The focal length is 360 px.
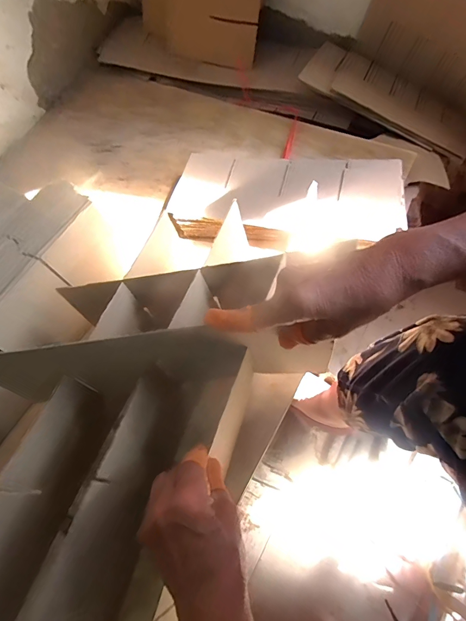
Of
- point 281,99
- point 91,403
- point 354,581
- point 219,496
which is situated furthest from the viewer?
point 281,99

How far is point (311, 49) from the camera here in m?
0.743

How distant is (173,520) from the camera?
0.776 feet

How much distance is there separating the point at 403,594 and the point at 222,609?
0.570m

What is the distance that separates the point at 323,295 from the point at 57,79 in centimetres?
84.4

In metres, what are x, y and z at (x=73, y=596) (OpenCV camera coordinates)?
(-0.146, 0.262, 0.324)

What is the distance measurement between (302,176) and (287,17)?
0.413 meters

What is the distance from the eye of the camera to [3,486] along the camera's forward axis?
0.337 metres

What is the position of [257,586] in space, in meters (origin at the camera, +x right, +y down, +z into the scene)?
(0.046, 0.505, 0.632)

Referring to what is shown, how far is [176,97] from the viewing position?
2.543 ft

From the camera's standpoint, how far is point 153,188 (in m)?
0.659

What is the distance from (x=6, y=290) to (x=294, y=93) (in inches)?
24.22

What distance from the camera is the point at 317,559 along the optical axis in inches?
25.36

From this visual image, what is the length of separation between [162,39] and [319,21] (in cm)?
32.9

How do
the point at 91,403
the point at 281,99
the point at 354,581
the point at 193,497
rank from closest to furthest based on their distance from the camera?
1. the point at 193,497
2. the point at 91,403
3. the point at 354,581
4. the point at 281,99

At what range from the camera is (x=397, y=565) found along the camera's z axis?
62.2 cm

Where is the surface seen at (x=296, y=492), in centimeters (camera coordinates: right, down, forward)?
(12.9, 36.8, 69.9)

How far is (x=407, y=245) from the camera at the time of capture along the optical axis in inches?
9.67

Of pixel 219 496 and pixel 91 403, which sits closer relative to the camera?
pixel 219 496

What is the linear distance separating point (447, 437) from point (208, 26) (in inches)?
33.09

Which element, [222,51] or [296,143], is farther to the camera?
[222,51]

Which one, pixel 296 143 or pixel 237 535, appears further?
pixel 296 143

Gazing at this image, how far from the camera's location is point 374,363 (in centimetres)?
39.8
